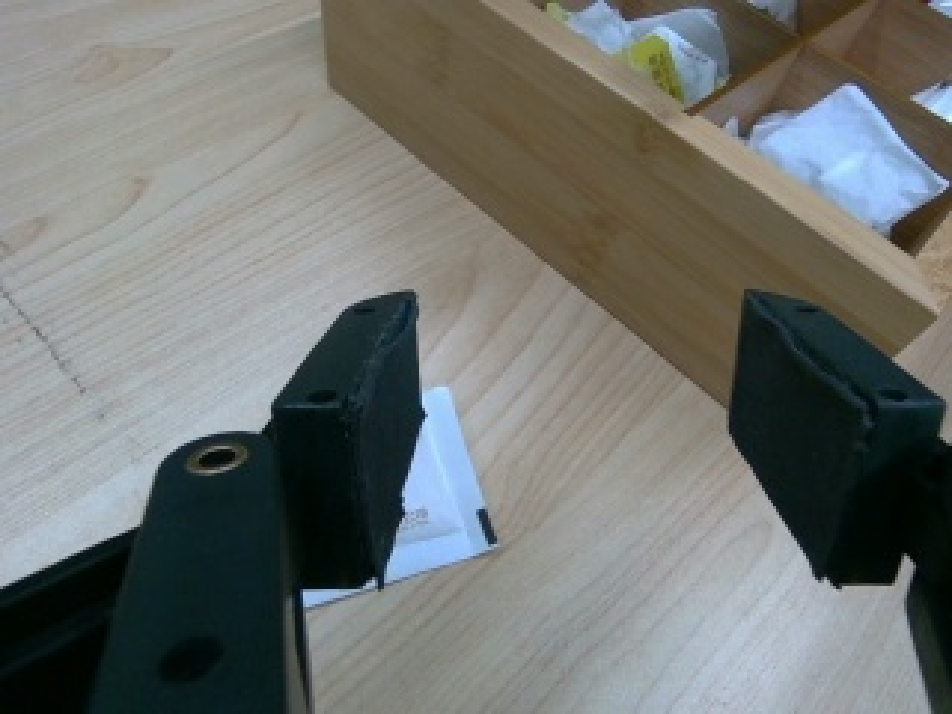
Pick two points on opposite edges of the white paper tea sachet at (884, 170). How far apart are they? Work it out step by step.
True size: about 4.3 cm
Endpoints: (799, 113), (930, 202)
Size in pixels = sqrt((930 - 799)^2 + (202 - 113)^2) = 158 px
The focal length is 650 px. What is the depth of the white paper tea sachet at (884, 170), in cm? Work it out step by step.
Depth = focal length * true size / size in pixels = 650 * 4.3 / 158 = 17.7 cm
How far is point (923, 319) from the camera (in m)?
0.15
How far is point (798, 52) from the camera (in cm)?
20.8
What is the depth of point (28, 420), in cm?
17.0
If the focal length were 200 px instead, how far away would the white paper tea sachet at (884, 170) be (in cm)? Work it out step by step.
Depth = focal length * true size / size in pixels = 200 * 4.3 / 158 = 5.4 cm
